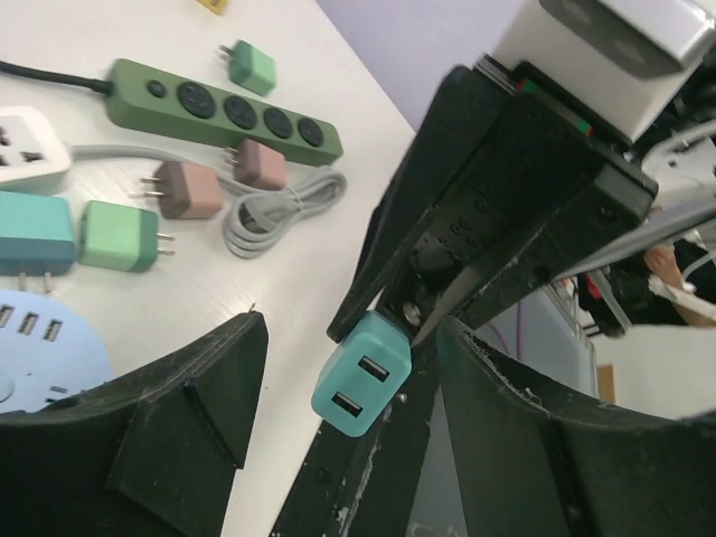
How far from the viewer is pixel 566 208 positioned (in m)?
0.149

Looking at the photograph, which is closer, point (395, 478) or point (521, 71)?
point (521, 71)

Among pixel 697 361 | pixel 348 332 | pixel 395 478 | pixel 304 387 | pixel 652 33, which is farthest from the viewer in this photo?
pixel 697 361

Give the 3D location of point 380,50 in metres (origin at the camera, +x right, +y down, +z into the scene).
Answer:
(0.029, -0.358, 0.703)

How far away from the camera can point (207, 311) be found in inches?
13.74

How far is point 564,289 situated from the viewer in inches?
39.70

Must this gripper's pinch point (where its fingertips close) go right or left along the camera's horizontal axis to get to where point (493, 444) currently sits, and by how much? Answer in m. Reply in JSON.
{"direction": "right", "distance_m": 0.029}

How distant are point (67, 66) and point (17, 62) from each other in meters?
0.033

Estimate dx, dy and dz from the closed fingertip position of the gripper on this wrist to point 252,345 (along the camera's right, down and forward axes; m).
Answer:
(-0.028, 0.005, -0.019)

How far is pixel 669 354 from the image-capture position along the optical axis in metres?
2.492

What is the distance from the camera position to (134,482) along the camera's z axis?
0.217 ft

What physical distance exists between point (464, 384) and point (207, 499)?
64mm

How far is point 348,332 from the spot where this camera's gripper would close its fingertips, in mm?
40

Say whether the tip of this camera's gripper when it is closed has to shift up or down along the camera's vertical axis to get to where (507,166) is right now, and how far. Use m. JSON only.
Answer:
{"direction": "up", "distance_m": 0.057}

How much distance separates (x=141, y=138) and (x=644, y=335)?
3.026m

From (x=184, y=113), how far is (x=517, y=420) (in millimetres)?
382

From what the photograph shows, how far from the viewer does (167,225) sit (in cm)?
35.0

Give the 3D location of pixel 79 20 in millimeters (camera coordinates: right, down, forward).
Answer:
(-236, -210, 361)

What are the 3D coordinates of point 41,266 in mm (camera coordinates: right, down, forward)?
(-195, -4, 264)

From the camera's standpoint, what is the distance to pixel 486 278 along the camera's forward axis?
17.2 centimetres

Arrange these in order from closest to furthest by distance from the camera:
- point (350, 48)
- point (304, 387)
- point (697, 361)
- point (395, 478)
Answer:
point (304, 387) < point (395, 478) < point (350, 48) < point (697, 361)

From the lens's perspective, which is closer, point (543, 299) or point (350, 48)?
point (350, 48)

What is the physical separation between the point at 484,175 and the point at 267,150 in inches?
11.77

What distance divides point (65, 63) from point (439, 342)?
37.5cm

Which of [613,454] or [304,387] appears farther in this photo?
[304,387]

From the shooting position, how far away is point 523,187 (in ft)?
0.563

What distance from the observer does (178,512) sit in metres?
0.082
